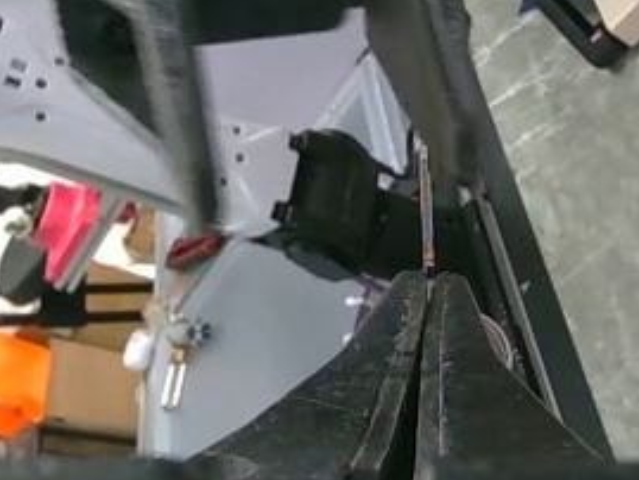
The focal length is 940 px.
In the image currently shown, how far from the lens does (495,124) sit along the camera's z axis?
2.265 feet

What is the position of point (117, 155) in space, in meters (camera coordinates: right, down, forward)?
(-0.112, -0.048, 0.549)

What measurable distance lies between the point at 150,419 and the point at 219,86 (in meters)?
0.40

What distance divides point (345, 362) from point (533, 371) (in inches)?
19.27

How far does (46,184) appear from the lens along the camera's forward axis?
5.250 ft

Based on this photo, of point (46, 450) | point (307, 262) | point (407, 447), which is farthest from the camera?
point (46, 450)

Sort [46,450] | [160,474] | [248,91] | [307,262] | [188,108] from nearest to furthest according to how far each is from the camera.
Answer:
1. [160,474]
2. [188,108]
3. [307,262]
4. [248,91]
5. [46,450]

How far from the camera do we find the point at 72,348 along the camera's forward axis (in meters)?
2.59

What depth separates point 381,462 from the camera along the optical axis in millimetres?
78

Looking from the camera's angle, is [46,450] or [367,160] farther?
[46,450]

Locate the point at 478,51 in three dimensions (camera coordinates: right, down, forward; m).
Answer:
(0.129, -0.154, 0.745)

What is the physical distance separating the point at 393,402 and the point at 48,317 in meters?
1.99

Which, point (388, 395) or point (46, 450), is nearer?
point (388, 395)

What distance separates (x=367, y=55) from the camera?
919 mm

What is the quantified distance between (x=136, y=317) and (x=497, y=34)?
60.13 inches

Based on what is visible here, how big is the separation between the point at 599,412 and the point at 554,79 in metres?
0.25

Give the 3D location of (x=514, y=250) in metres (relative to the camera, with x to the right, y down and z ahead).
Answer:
(0.133, 0.007, 0.628)

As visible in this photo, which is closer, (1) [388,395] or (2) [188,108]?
(1) [388,395]

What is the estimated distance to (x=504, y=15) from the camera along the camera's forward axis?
726 millimetres

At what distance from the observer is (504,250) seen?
2.087 feet

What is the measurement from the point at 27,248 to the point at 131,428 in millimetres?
757

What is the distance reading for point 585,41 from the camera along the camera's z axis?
0.57 metres

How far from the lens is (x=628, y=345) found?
19.93 inches
